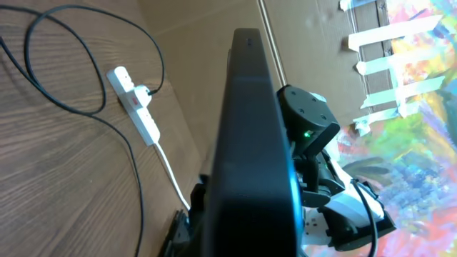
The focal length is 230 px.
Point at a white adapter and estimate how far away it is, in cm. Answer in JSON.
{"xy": [133, 96], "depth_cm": 53.3}
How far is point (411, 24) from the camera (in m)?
0.824
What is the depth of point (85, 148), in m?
0.400
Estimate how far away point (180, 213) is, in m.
0.650
